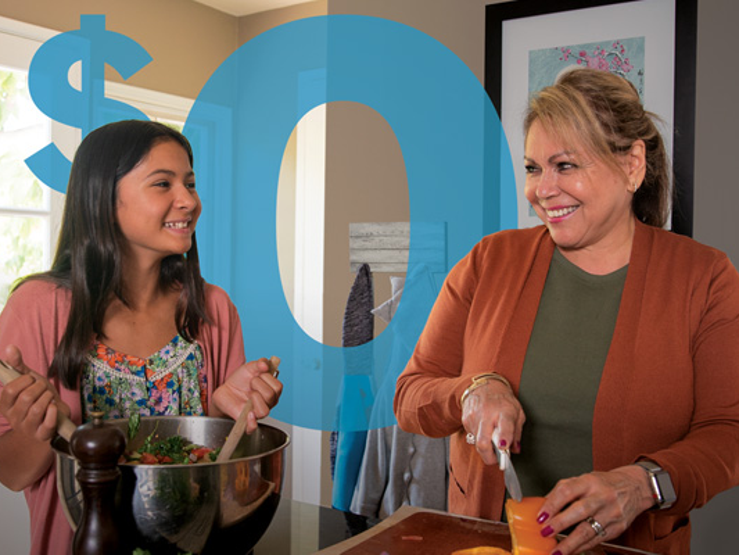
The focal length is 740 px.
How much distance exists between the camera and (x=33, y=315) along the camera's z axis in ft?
4.26

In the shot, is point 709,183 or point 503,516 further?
point 709,183

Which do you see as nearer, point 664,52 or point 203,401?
point 203,401

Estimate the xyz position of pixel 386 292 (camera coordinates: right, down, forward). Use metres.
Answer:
(0.05, 0.05, 2.40)

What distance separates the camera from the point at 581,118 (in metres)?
1.37

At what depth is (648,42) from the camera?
195 cm

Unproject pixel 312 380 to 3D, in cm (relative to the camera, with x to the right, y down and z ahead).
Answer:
(-28, 51, 363)

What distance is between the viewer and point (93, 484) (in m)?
0.80

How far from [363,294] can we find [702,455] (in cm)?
132

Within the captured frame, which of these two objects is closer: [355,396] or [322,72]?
[355,396]

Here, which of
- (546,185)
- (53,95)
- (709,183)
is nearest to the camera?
(546,185)

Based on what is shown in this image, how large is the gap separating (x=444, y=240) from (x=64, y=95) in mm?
1821

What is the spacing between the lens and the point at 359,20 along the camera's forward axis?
96.9 inches

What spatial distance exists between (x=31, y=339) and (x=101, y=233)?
0.23 m

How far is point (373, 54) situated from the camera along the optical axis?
95.9 inches

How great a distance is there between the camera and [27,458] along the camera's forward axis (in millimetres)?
1158

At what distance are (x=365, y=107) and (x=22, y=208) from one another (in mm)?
1543

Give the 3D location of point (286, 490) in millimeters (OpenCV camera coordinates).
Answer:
(-435, 1114, 3874)

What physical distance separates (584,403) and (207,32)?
10.3ft

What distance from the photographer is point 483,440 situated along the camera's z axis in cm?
116

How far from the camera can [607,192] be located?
4.59 ft

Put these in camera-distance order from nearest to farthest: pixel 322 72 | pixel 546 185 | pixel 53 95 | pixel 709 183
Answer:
pixel 546 185 → pixel 709 183 → pixel 53 95 → pixel 322 72

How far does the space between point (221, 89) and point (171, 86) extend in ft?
0.84
